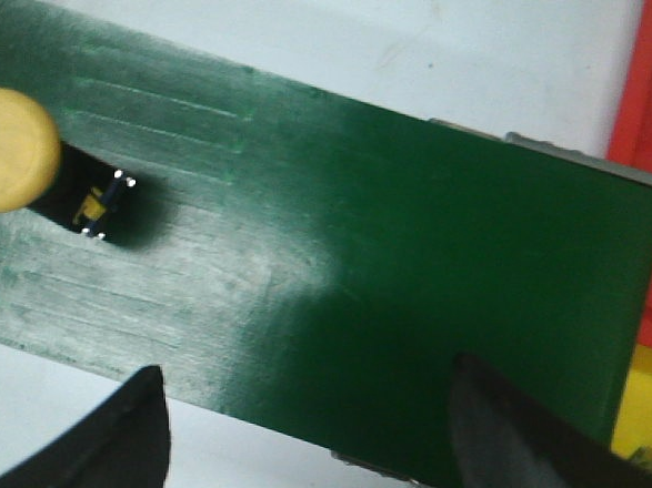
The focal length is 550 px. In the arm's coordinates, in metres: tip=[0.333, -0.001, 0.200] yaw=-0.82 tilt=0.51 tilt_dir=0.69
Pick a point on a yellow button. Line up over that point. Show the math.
Yellow button: at (4, 135)
Where the gripper would land: (307, 371)
Error right in the picture ~ -0.076 m
Error up in the picture ~ 0.065 m
Picture right, in the arm's axes = (cos(yaw), sin(yaw)) = (cos(-0.82), sin(-0.82)) = (0.682, -0.731)
Picture up, in the arm's axes = (-sin(yaw), cos(yaw)) = (0.731, 0.682)
Move = error right * picture right + error up * picture up = -0.076 * (0.682, -0.731) + 0.065 * (0.731, 0.682) = (-0.004, 0.100) m
New position = tip + move = (0.333, -0.001) + (-0.004, 0.100) = (0.329, 0.099) m
Distance to move = sqrt((-0.004)**2 + 0.100**2) = 0.100 m
Lined up before the move (within 0.02 m)? 0.100 >= 0.02, so no
